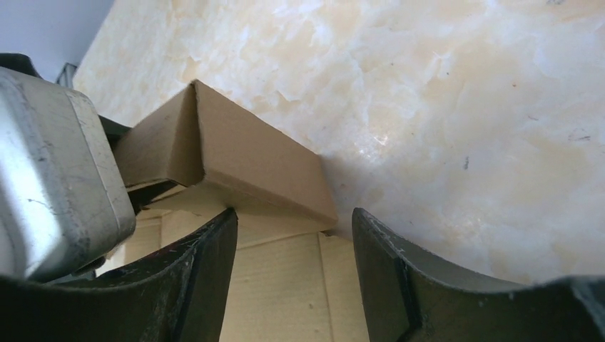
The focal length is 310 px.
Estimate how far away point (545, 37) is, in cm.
14.0
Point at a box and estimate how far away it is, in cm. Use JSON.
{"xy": [202, 146], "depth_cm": 11.9}
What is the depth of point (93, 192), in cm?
6.5
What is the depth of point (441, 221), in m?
0.151
